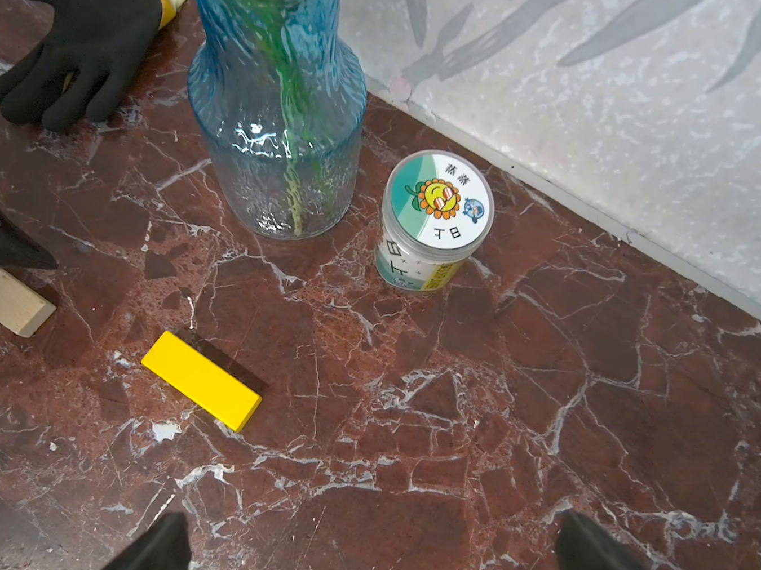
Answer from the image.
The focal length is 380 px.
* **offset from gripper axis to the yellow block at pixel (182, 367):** Left: 5.9 in; down: 3.2 in
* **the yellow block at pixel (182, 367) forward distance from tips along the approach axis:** 7.2 in
